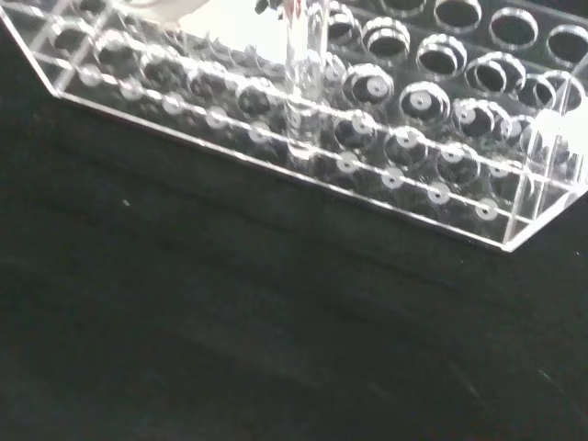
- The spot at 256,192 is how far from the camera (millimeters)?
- ~280 millimeters
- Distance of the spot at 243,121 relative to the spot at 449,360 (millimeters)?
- ~154 millimeters
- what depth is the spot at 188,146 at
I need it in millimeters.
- ~289 millimeters
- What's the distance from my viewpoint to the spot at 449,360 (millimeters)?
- ~252 millimeters
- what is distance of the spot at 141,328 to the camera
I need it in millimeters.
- ~253 millimeters
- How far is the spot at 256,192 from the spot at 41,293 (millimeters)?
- ~109 millimeters
